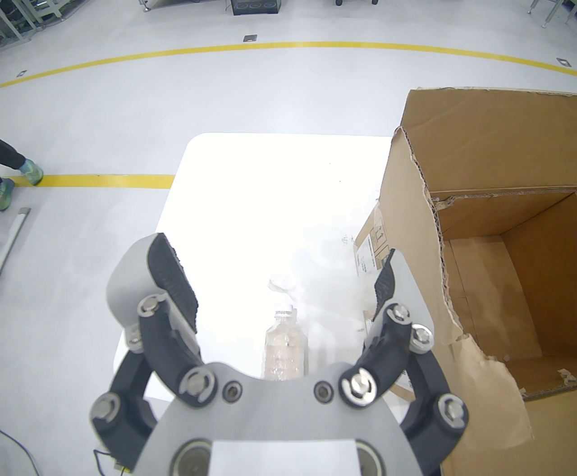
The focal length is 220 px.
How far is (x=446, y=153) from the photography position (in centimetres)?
24.0

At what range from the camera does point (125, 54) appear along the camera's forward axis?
74.33 inches

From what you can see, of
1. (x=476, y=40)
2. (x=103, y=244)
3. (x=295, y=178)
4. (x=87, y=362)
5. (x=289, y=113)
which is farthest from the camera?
(x=476, y=40)

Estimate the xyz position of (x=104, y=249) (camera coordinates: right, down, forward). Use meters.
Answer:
(-0.952, 0.053, 1.123)

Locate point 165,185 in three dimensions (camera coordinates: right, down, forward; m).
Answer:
(-0.685, -0.325, 1.260)

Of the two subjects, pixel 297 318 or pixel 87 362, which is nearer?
pixel 297 318

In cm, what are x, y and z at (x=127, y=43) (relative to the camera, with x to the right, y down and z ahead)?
(-153.4, -197.5, 196.7)

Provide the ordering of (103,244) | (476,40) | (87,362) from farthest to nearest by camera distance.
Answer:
(476,40)
(103,244)
(87,362)

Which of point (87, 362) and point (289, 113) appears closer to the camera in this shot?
point (87, 362)

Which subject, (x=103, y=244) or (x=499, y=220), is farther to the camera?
(x=103, y=244)

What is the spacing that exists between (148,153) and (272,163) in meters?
1.266

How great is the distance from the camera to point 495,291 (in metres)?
0.361

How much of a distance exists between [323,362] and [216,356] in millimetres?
179

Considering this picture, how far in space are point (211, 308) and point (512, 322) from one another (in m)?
0.530

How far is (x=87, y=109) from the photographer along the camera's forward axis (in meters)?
1.596

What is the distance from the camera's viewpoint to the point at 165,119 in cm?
148.5

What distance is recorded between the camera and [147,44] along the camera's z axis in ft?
6.310

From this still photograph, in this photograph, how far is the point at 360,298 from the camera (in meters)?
0.381

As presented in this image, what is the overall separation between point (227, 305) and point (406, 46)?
2.503 metres

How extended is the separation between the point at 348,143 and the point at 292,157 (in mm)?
142

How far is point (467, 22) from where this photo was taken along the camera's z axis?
189.0 cm

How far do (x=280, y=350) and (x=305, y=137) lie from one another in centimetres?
47.5

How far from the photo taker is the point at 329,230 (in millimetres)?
432
